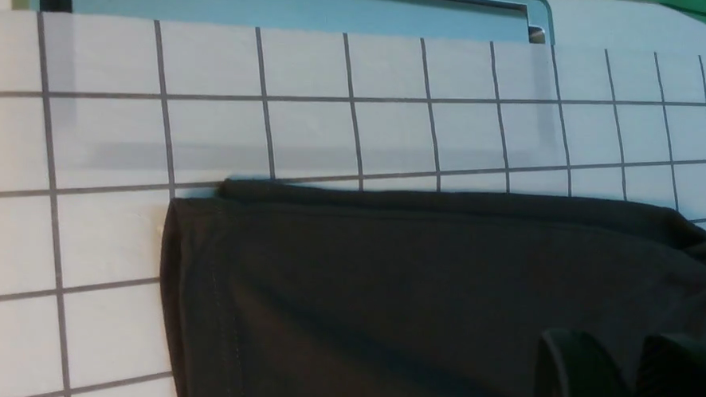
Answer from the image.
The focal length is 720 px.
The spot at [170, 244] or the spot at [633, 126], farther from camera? The spot at [633, 126] is farther.
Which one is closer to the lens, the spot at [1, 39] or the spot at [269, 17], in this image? Should be the spot at [1, 39].
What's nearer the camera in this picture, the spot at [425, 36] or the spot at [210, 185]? That's the spot at [210, 185].
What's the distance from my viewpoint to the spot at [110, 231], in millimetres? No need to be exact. Close to 290 millimeters.
